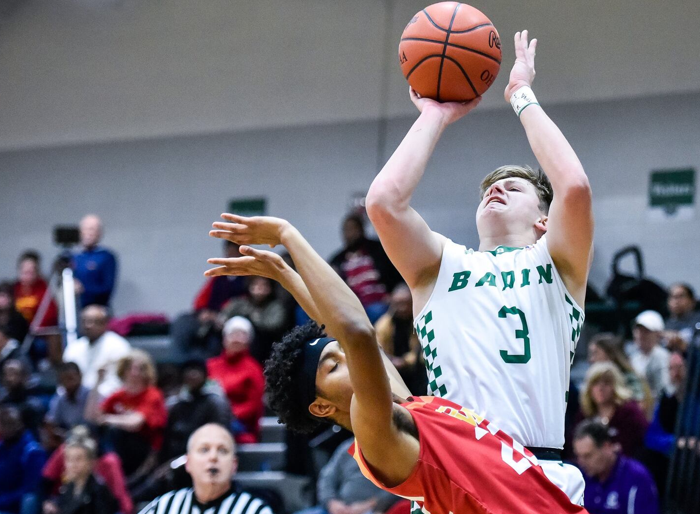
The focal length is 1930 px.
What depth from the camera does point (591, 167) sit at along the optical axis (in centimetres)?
2251

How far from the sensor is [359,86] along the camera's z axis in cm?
2500

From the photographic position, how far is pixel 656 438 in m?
13.4

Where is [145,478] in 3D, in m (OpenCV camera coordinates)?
(-1.71, 1.85, 16.14)

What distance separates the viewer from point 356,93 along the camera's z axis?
2504 centimetres

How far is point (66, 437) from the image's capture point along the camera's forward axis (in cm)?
1600

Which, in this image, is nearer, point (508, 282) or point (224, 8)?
point (508, 282)

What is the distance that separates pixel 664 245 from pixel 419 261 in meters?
16.2

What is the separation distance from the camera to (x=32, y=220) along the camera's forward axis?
28.3 meters

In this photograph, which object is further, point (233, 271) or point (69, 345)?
point (69, 345)

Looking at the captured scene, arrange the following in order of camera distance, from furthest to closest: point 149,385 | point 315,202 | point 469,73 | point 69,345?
point 315,202
point 69,345
point 149,385
point 469,73

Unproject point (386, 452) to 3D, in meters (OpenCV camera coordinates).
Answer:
(0.09, 0.50, 4.91)

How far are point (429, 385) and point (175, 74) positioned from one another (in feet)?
69.8

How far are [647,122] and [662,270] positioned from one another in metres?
1.81

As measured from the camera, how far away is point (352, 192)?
24.9m

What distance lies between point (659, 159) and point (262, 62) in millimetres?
6275

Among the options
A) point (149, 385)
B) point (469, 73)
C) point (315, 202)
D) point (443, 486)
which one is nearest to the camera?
point (443, 486)

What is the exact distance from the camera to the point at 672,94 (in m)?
22.0

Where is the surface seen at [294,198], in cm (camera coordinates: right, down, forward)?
(-74, -77, 2556)

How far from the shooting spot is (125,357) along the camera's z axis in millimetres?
17338

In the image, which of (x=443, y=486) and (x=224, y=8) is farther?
(x=224, y=8)

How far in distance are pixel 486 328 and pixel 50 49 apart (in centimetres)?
2310

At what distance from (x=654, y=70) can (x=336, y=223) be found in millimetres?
4965
